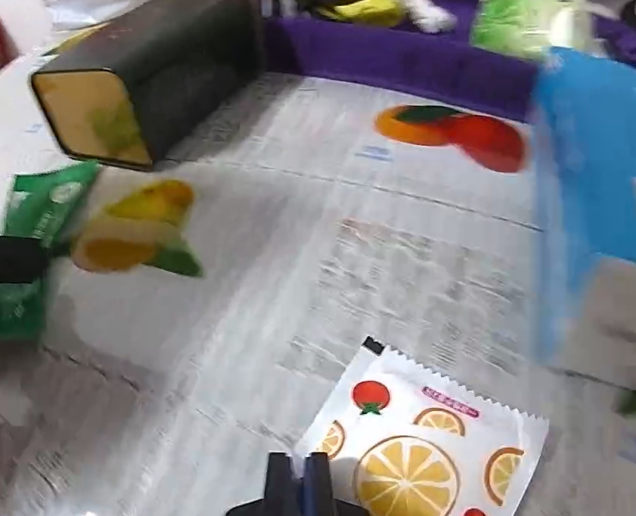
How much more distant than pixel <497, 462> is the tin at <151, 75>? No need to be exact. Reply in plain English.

I'd say 82 mm.

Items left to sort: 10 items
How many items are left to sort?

10 items

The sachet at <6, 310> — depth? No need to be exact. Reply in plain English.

The depth is 165 mm.

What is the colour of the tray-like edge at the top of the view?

Purple

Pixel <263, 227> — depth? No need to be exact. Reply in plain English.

Estimated at 194 mm.

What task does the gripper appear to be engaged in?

It appears to be handling or approaching a small packet on the table.

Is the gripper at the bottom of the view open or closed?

The gripper appears to be closed or very nearly closed.

